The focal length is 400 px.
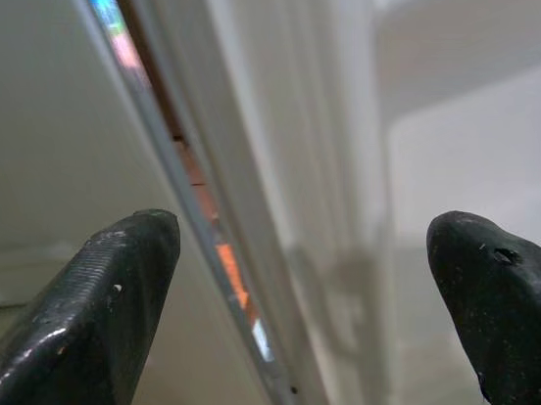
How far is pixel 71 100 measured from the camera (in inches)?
8.14

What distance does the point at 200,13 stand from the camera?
0.164m

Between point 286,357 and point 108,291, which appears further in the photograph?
point 286,357

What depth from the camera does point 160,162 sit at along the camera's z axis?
233 mm

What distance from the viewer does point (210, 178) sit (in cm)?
22.7

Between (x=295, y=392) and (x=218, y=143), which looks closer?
(x=218, y=143)

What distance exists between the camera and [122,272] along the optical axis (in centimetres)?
6.9

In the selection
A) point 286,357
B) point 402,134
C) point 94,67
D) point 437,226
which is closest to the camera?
point 437,226

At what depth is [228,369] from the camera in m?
0.352

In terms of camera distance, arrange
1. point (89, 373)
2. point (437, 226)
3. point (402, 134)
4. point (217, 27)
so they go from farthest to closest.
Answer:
point (402, 134) → point (217, 27) → point (437, 226) → point (89, 373)

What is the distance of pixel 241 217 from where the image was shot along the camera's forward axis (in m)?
0.236

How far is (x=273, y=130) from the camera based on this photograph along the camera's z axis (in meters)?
0.197

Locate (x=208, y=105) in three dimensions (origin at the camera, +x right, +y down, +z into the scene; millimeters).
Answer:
(-30, -48, 194)

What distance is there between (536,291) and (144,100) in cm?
20.0

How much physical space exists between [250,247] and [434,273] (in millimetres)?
163

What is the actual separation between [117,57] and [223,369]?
272mm

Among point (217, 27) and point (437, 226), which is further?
point (217, 27)

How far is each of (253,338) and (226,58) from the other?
23.7 centimetres

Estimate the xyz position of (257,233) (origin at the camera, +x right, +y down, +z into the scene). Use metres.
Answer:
(-0.008, 0.019, 0.239)

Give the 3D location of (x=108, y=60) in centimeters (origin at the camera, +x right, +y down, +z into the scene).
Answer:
(-8.1, -7.1, 19.8)

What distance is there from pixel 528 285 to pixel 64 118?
22.1 cm

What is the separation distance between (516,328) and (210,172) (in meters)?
0.180

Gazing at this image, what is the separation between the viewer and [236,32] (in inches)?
6.50
